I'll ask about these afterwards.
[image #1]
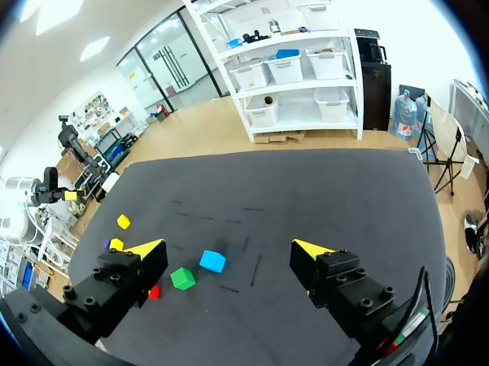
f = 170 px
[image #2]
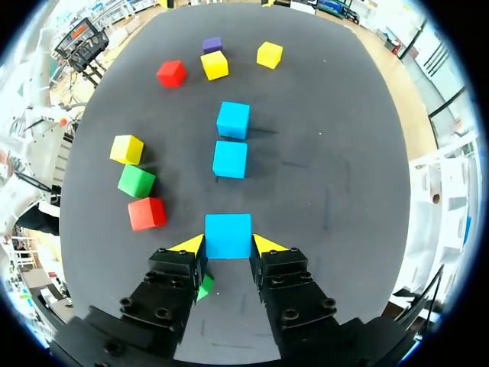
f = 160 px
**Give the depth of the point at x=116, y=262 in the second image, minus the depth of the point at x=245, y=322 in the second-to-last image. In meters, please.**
-0.035 m.

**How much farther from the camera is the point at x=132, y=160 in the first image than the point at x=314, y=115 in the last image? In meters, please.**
2.750 m.

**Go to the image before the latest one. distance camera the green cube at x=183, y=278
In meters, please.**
Roughly 0.250 m.

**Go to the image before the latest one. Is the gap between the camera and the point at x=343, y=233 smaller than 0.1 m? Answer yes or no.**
No.

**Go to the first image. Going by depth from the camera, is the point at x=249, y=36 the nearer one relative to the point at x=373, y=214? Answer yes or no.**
No.

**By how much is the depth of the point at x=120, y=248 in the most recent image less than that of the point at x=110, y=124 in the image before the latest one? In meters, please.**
3.294 m.

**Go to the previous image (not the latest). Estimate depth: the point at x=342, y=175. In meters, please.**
Roughly 0.318 m.

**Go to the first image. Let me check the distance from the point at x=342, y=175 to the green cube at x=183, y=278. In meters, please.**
Roughly 0.363 m.

